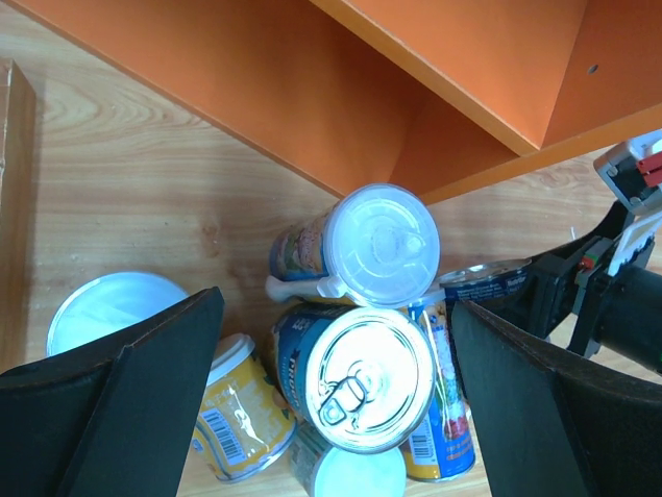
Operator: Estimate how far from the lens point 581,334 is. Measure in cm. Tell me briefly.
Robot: Roughly 25.1 centimeters.
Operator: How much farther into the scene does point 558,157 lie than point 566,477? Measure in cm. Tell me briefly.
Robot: The gap is 12.3 centimeters.
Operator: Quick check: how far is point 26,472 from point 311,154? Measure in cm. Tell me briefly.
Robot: Roughly 30.3 centimeters in a straight line.
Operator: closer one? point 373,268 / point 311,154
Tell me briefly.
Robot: Point 373,268, I think.
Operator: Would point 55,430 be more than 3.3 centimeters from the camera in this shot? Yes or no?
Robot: yes
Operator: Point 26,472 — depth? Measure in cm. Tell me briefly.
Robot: 6.3 centimeters or so.
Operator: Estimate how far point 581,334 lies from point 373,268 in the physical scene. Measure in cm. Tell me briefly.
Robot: ~15.0 centimeters
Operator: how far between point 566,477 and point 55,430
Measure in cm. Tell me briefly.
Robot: Approximately 8.7 centimeters.
